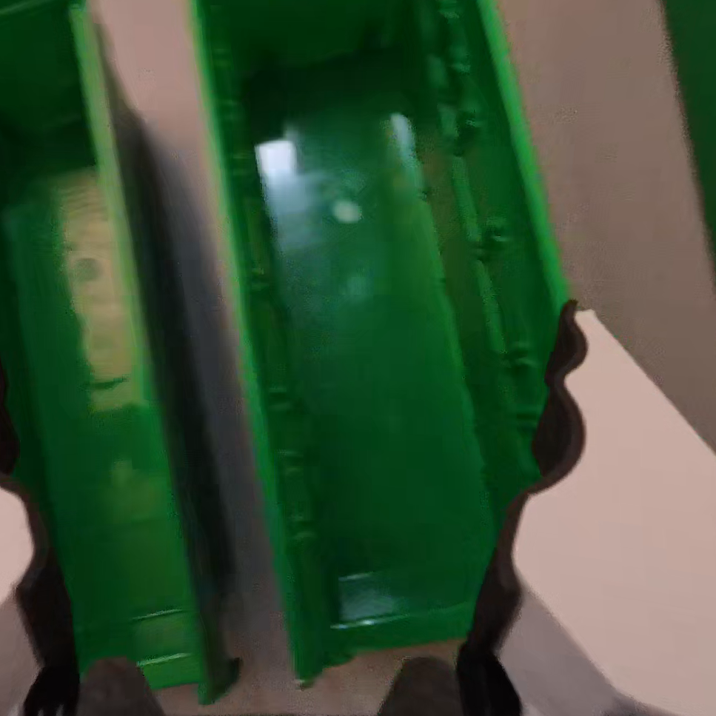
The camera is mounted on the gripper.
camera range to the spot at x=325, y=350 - 29.7 cm
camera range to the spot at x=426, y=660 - 6.2 cm
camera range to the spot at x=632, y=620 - 6.9 cm
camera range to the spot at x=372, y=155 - 31.0 cm
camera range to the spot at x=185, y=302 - 29.7 cm
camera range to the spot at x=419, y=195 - 30.8 cm
